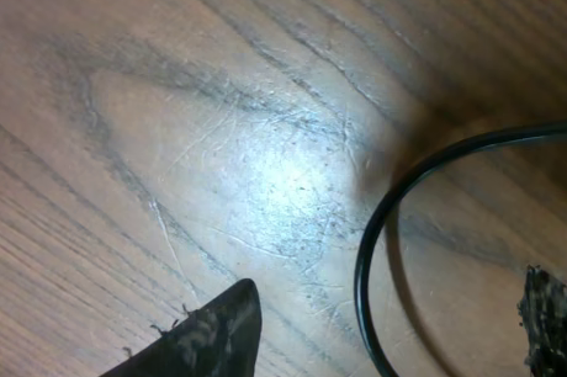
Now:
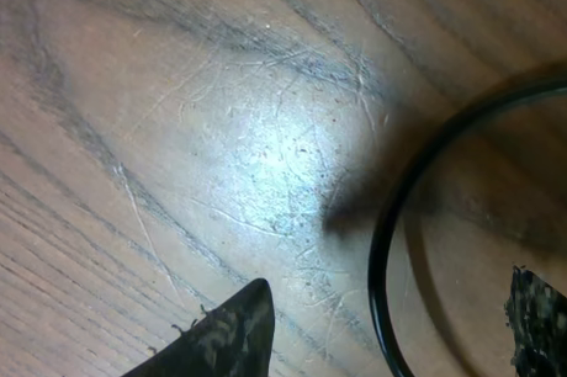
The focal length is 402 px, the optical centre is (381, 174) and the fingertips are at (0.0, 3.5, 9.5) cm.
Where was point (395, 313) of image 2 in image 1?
[381, 320]
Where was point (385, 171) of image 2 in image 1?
[368, 204]
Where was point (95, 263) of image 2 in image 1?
[133, 281]
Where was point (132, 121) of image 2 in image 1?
[164, 166]
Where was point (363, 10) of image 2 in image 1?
[346, 79]
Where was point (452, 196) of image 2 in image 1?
[423, 222]
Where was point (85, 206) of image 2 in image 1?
[125, 234]
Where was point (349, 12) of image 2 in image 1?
[335, 81]
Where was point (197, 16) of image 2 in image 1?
[216, 85]
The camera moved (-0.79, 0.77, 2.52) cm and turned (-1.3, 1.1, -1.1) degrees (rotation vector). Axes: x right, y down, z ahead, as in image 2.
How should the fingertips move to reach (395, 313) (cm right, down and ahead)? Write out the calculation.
In image 1: (381, 320)
Lens distortion: small
Without the rotation = (381, 320) rotated by (1.3, -1.1, 1.1) degrees = (371, 310)
Shift in x = 371 − 395 = -24 px
Pixels from centre = 371 − 381 = -10 px
Depth = (focal length × move right − pixels from centre × move ahead) / shift = (402 × (-0.79) − (-10) × 2.52) / (-24) = (-317.58 − (-25.2)) / (-24) = -292.38 / (-24) = 12.2 cm
Right of the camera = (x − centre x) × depth / focal length = (395 − 381) × 12.2 / 402 = 0.4 cm
Down from the camera = (y − centre y) × depth / focal length = (313 − 174) × 12.2 / 402 = 4.2 cm
Offset = (right, down, depth) − fingertips = (0.4, 4.2, 12.2) − (0.0, 3.5, 9.5) = (0.4, 0.7, 2.7) cm
Between the fingers? no
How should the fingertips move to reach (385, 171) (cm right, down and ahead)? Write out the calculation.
In image 1: (368, 204)
Lens distortion: small
Without the rotation = (368, 204) rotated by (1.3, -1.1, 1.1) degrees = (360, 195)
Shift in x = 360 − 385 = -25 px
Pixels from centre = 360 − 381 = -21 px
Depth = (focal length × move right − pixels from centre × move ahead) / shift = (402 × (-0.79) − (-21) × 2.52) / (-25) = (-317.58 − (-52.92)) / (-25) = -264.66 / (-25) = 10.6 cm
Right of the camera = (x − centre x) × depth / focal length = (385 − 381) × 10.6 / 402 = 0.1 cm
Down from the camera = (y − centre y) × depth / focal length = (171 − 174) × 10.6 / 402 = -0.1 cm
Offset = (right, down, depth) − fingertips = (0.1, -0.1, 10.6) − (0.0, 3.5, 9.5) = (0.1, -3.6, 1.1) cm
Between the fingers? no
